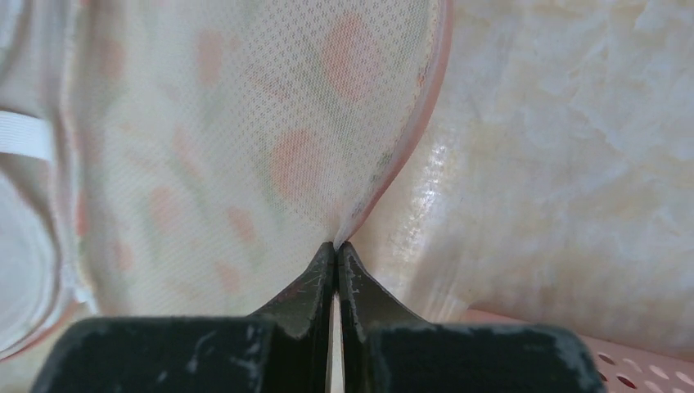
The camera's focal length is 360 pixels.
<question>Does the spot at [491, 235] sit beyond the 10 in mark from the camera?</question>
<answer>no</answer>
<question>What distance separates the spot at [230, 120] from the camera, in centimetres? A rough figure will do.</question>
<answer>around 19 cm</answer>
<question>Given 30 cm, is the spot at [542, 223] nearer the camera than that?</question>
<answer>yes</answer>
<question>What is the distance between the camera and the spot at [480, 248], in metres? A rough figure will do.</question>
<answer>around 0.20 m</answer>
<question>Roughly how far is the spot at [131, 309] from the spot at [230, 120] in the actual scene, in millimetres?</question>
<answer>around 143 mm</answer>
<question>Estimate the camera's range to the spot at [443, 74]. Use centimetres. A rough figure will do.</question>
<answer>around 17 cm</answer>
